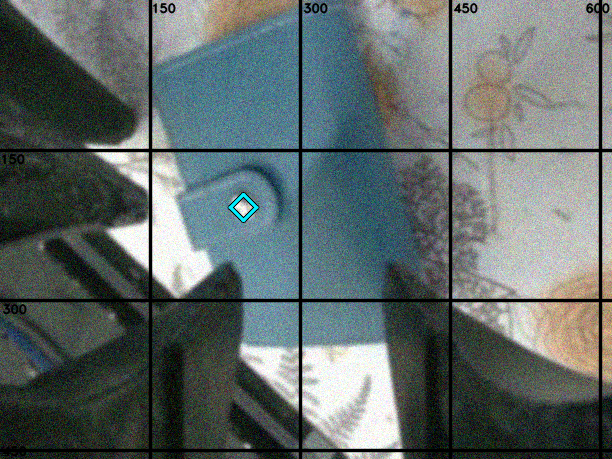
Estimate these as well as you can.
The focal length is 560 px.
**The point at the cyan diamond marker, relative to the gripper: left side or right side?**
left

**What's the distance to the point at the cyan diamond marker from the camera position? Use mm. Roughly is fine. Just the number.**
181

